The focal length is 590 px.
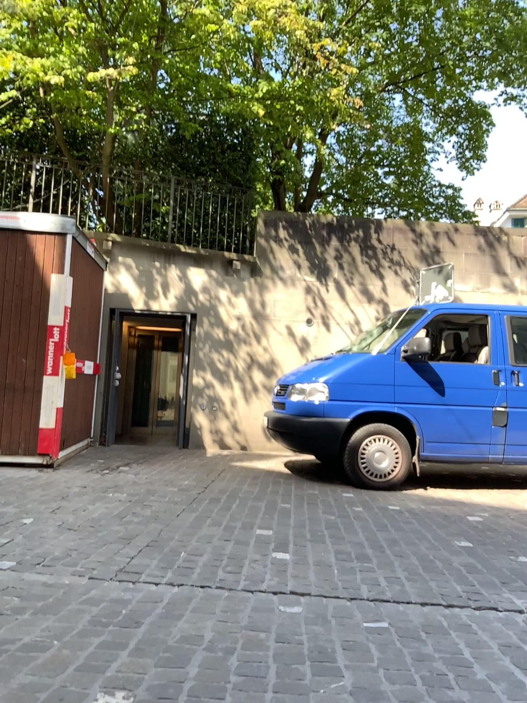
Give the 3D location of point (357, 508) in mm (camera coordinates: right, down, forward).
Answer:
(692, 1189, 4414)

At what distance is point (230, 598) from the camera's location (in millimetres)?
2408

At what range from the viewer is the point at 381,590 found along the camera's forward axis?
2.65 meters

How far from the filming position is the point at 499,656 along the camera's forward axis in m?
1.94

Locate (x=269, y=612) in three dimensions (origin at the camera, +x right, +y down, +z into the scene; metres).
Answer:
(0.02, 1.00, 2.25)

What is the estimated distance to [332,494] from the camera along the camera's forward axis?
192 inches

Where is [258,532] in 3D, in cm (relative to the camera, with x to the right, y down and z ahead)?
(-4, 112, 359)

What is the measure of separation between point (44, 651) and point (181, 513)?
2218mm

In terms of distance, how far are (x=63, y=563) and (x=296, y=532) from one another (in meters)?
1.44

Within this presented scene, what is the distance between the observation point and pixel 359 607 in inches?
94.4

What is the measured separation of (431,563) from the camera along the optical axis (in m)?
3.17

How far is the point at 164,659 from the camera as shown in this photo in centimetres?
176

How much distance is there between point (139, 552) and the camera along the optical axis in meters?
3.05

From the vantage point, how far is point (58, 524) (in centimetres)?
350
